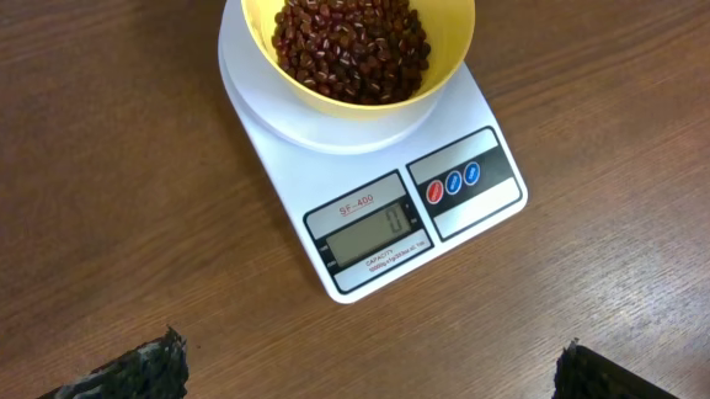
Prompt: Would you say the grey display is wider than 4 cm?
Response: No.

Prompt: Toward the white scale at pixel (386,205), how far does the grey display at pixel (373,232) need to go in each camera direction: left/right, up/down, forward/back? I need it in cm. Positive means right and down and forward.
Response: (+0.9, -1.7, +0.2)

